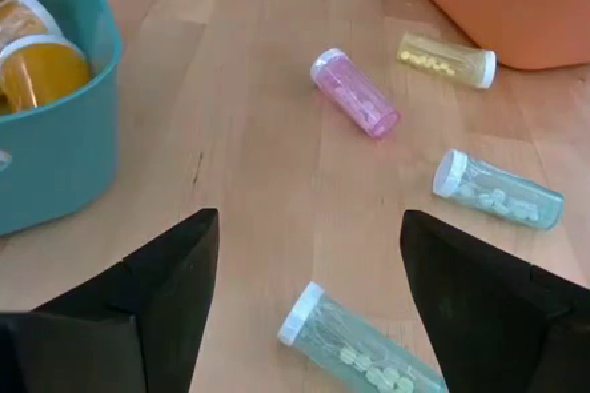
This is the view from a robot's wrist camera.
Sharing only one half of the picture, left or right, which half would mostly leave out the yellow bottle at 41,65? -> Right
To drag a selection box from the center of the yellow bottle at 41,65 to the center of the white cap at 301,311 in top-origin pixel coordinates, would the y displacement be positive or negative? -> Positive
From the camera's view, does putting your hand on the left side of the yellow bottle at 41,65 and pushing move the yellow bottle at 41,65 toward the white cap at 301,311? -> Yes
